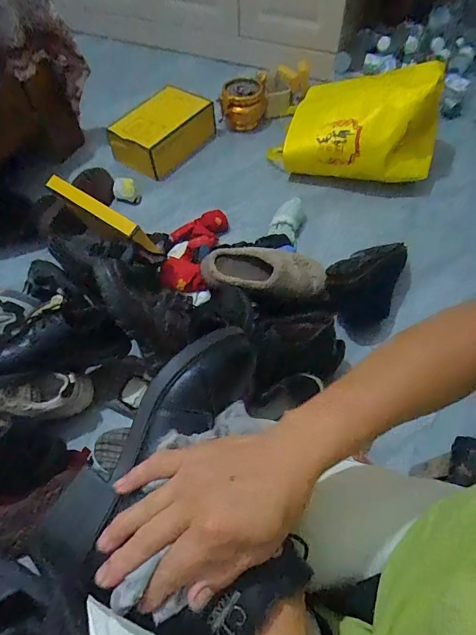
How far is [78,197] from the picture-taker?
2.806ft

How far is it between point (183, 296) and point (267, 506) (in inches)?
22.05

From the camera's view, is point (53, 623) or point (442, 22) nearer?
point (53, 623)

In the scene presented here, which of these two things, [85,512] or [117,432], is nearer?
[85,512]

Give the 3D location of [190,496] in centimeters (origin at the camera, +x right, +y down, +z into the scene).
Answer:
(-3.1, 11.7, 25.4)

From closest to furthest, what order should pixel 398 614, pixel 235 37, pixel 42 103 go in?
1. pixel 398 614
2. pixel 42 103
3. pixel 235 37

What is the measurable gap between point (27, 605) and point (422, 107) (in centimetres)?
122.8

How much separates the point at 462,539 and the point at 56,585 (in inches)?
24.15

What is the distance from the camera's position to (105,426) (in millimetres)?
749

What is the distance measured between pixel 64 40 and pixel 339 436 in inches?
48.23

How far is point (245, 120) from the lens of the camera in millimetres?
1195

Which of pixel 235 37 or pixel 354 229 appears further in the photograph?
pixel 235 37

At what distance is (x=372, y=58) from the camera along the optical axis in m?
1.286

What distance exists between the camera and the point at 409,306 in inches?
36.76

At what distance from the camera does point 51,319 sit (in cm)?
66.4

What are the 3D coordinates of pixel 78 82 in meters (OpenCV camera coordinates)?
(-0.456, -0.672, 1.111)

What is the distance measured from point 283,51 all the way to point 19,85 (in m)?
0.999

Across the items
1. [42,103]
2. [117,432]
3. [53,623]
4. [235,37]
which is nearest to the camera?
[53,623]

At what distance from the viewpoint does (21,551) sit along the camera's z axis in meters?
0.603

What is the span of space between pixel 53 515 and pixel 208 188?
3.026 feet

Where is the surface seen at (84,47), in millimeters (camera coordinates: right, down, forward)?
(-822, -1445, 2080)

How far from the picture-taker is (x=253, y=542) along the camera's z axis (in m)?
0.239

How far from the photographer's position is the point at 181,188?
3.879 feet
